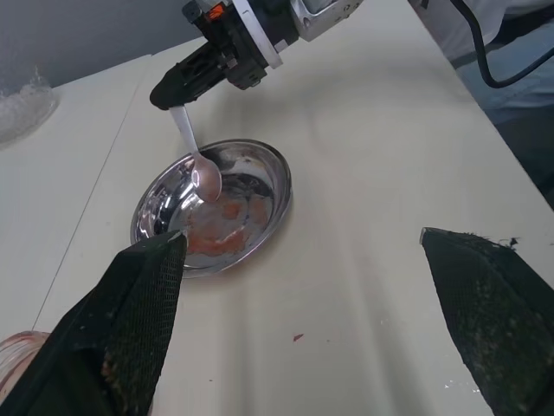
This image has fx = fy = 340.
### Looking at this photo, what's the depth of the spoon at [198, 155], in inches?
Approximately 12.2 inches.

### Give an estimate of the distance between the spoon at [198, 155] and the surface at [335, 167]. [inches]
Approximately 4.8 inches.

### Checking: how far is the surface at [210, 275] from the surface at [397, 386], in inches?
Approximately 5.2 inches.

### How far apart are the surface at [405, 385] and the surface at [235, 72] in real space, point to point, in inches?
Approximately 9.7 inches.

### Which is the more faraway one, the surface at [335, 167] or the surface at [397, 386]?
The surface at [335, 167].

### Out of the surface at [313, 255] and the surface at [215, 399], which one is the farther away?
The surface at [313, 255].

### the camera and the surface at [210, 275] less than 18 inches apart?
Yes.

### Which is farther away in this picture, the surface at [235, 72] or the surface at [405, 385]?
The surface at [235, 72].

